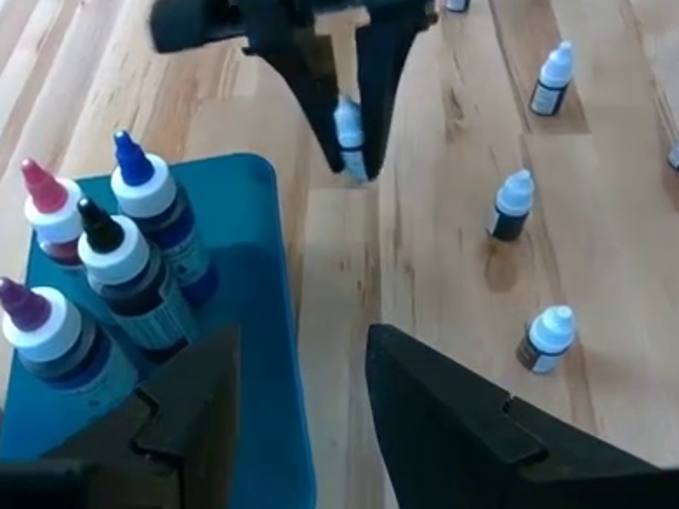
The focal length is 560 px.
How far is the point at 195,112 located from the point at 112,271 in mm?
219

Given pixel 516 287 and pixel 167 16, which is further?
pixel 516 287

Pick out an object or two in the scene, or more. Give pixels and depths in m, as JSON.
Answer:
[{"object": "bottle", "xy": [349, 131], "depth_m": 0.287}]

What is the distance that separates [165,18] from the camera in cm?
27.0

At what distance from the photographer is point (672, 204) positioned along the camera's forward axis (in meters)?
0.348

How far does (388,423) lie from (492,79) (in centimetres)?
36.6

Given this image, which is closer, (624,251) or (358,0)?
(358,0)

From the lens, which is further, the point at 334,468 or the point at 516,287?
the point at 516,287

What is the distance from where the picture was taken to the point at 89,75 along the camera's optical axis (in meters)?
0.437

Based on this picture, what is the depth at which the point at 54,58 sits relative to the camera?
0.453 m

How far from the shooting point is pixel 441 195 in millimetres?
357

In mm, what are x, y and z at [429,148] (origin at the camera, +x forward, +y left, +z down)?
(379, -57, -69)

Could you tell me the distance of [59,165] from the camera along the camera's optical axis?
38.3 cm

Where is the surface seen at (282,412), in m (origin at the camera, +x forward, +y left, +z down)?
(0.284, 0.030, 0.080)

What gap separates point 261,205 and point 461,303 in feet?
0.399

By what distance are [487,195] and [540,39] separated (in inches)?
6.19

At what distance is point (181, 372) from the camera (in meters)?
0.079

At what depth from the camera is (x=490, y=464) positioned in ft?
0.218
